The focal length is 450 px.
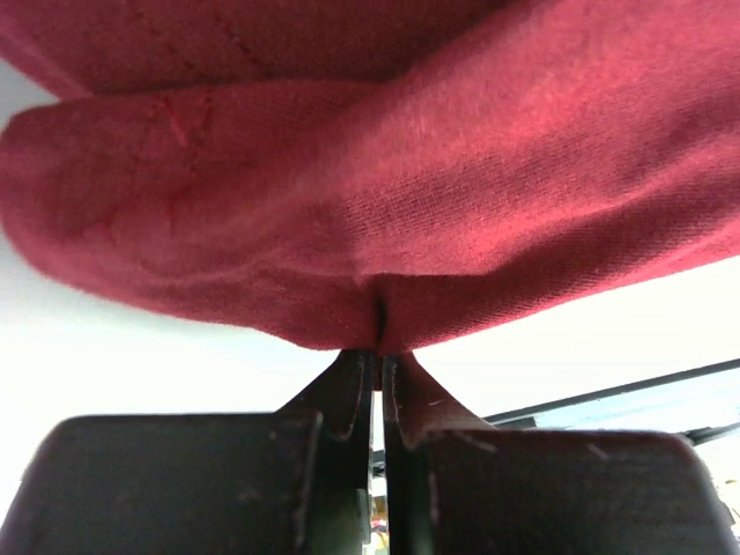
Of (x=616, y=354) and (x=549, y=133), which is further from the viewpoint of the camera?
(x=616, y=354)

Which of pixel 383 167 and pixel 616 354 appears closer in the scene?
pixel 383 167

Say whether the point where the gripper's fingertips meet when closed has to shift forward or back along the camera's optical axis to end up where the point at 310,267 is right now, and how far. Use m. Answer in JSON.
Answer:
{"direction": "back", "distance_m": 0.055}

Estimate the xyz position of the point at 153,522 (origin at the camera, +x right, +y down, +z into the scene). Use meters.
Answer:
(-0.015, 0.016, 0.030)

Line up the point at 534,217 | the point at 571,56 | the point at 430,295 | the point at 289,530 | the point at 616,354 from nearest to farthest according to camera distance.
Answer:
the point at 289,530, the point at 571,56, the point at 534,217, the point at 430,295, the point at 616,354

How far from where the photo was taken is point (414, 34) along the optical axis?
0.066 metres

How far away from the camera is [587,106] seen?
7.2cm

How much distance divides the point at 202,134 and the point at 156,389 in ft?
0.504

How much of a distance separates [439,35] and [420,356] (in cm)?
15.9

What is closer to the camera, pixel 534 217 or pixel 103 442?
pixel 103 442

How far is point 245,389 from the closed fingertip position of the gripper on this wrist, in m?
0.090

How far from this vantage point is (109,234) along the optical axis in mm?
73

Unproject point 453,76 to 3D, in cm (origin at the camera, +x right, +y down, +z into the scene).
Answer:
(1.1, -2.8, 6.3)

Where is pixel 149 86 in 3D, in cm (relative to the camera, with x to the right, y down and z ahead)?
(-3.4, -2.9, 6.7)

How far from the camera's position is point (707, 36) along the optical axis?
6.6 cm

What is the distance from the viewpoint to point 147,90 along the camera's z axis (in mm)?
68

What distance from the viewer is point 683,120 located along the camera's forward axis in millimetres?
80

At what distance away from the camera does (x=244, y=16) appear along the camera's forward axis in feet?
0.200

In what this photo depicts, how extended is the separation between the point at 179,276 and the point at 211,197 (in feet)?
0.065

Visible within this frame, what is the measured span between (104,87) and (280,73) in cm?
2.6

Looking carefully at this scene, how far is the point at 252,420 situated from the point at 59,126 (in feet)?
0.201

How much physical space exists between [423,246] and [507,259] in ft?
0.089

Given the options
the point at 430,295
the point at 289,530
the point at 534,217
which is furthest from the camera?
the point at 430,295

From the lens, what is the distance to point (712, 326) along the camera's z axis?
256 mm

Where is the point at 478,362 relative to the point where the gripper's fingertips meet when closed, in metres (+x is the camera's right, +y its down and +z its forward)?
(0.052, 0.025, 0.087)

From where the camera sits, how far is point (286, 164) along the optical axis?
70mm

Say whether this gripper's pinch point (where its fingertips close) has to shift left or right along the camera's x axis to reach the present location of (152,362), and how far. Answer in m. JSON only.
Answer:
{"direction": "left", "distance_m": 0.082}
